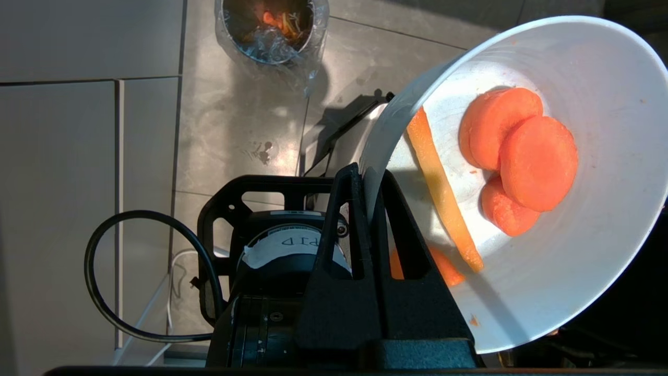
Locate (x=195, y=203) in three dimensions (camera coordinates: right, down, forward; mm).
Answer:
(-419, 32, 1076)

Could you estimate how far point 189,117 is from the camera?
970mm

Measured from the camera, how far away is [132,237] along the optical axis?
0.733 metres

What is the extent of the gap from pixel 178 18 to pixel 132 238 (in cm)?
51.3

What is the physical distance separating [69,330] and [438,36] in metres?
1.083

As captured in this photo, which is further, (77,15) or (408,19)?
(408,19)

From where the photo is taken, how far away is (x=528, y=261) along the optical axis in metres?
0.208

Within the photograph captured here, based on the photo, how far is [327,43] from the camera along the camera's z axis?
94.7cm

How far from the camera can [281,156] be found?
41.32 inches

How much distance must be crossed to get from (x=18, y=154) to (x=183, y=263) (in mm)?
831

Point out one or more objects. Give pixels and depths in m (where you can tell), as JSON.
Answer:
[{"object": "scraps", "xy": [522, 151]}, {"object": "white dish", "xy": [600, 219], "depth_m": 0.189}, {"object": "trash bin", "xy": [272, 32], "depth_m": 0.702}]

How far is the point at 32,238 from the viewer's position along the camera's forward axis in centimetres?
41.7

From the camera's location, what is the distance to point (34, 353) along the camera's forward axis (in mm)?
457

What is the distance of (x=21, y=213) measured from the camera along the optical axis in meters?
0.392

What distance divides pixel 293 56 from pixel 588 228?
627 mm

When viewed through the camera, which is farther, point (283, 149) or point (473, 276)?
point (283, 149)

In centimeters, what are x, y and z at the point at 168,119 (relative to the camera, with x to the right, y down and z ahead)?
(-39.2, -18.4, 83.5)

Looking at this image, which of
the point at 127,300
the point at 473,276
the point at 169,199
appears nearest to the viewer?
the point at 473,276
